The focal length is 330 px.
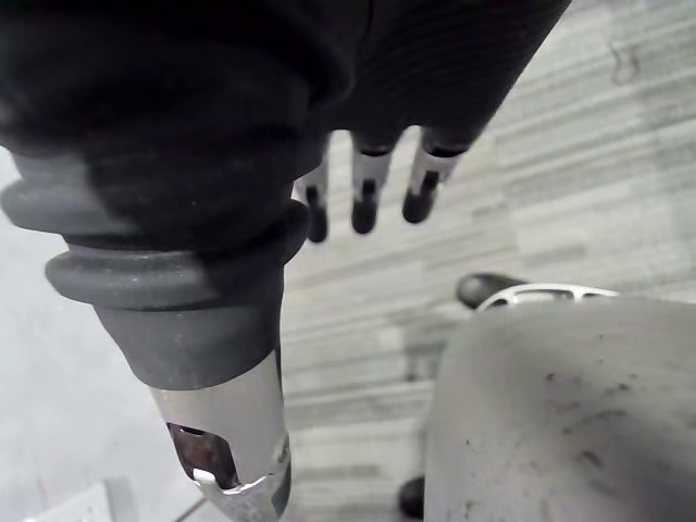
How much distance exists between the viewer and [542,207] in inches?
20.52

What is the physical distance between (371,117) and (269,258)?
0.05 metres

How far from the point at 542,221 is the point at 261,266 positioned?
1.873 ft

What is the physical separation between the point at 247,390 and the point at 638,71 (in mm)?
708

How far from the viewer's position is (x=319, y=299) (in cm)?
64.2

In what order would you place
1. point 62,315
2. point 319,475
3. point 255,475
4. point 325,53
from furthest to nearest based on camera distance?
1. point 319,475
2. point 62,315
3. point 255,475
4. point 325,53

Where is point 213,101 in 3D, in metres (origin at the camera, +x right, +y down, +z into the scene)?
(-0.019, -0.026, 0.049)

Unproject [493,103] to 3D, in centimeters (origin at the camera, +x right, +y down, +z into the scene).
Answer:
(4.4, -4.8, 9.3)

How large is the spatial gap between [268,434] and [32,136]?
90mm

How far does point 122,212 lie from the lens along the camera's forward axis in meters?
0.05

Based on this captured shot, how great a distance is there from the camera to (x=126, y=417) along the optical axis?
1.479ft

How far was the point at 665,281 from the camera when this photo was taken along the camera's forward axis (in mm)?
471

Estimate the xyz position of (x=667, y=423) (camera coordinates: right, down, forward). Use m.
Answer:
(0.124, 0.056, 0.121)

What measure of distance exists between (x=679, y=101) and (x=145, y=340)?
725mm

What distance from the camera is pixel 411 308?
58.3cm

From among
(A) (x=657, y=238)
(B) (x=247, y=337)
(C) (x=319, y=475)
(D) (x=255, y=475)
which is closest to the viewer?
(B) (x=247, y=337)

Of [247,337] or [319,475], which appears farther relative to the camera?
[319,475]

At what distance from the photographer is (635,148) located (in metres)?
0.49

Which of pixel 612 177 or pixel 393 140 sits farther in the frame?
pixel 612 177

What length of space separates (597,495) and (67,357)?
1.674 ft

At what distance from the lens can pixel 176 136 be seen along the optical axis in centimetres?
4.8

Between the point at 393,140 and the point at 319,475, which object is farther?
the point at 319,475

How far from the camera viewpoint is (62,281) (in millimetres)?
59
